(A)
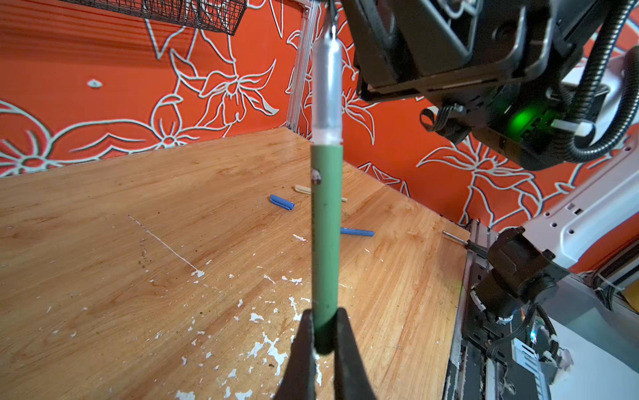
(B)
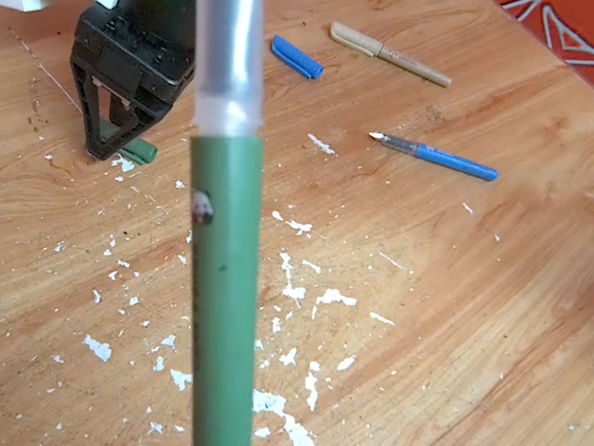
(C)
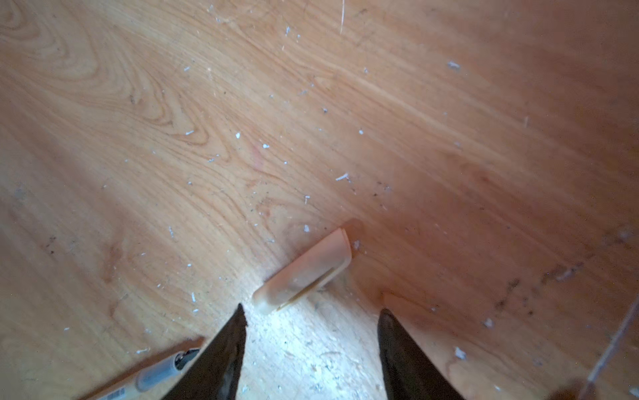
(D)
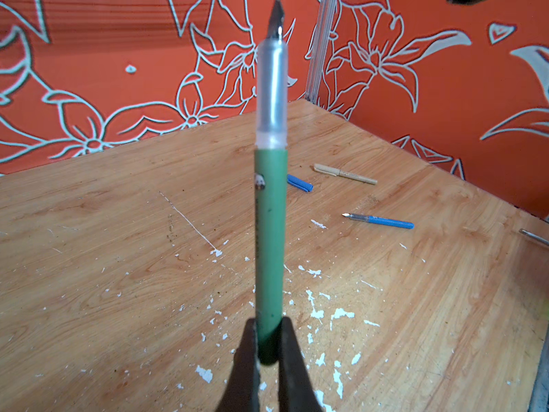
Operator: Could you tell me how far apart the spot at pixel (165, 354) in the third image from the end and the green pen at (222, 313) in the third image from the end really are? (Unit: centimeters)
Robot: 24.4 cm
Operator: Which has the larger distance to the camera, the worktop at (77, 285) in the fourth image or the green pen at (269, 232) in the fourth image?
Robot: The worktop
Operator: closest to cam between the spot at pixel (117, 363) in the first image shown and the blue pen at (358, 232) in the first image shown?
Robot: The spot at pixel (117, 363) in the first image shown
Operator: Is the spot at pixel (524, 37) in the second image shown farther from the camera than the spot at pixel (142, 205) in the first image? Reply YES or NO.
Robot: YES
